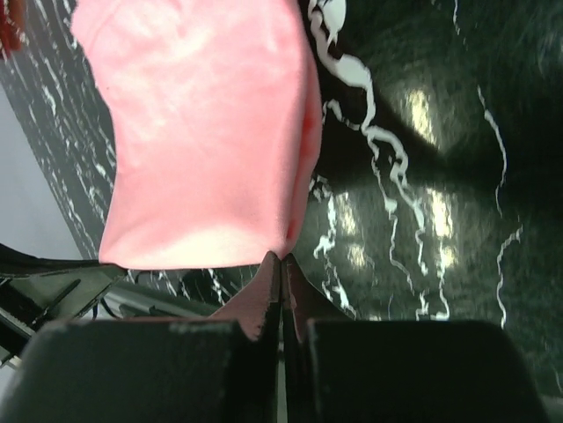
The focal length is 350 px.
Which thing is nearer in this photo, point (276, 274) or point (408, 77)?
point (276, 274)

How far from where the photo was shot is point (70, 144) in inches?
19.38

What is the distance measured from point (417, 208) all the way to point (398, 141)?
3.5 cm

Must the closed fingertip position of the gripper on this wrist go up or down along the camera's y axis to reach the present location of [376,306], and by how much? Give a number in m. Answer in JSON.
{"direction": "down", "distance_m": 0.037}

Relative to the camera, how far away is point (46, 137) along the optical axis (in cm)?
56.4

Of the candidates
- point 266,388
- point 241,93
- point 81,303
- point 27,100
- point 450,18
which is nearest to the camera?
point 266,388

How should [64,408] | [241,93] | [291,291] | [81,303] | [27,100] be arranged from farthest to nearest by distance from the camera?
[27,100]
[81,303]
[241,93]
[291,291]
[64,408]

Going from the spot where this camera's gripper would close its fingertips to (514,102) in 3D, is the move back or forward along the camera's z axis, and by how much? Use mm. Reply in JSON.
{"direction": "back", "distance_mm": 21}

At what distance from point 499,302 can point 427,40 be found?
0.123m

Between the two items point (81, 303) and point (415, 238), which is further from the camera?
point (81, 303)

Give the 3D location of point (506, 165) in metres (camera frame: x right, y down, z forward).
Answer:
(0.089, -0.020, 0.138)

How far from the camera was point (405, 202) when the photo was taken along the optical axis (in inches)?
6.88

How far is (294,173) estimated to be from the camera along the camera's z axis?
16.5 centimetres

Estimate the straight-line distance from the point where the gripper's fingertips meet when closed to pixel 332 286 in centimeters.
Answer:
9.7

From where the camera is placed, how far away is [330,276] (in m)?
0.232

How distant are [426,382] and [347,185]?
16.9 cm

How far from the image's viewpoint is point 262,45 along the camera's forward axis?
18.2 centimetres

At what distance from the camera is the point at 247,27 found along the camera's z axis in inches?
7.34

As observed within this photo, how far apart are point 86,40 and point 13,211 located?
548mm

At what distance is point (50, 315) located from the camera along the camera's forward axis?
0.943 feet

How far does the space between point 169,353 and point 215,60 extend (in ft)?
0.690

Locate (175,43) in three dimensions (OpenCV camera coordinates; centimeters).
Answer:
(-7.3, -11.4, 22.8)

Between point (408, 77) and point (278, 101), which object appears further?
point (278, 101)

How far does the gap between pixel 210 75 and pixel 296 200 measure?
10.9 cm

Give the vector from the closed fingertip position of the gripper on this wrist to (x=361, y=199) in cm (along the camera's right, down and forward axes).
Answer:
(4.4, -2.8, 4.3)

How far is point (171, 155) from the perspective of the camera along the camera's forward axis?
0.854 ft

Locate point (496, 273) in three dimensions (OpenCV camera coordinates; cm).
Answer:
(9.7, 2.7, 15.7)
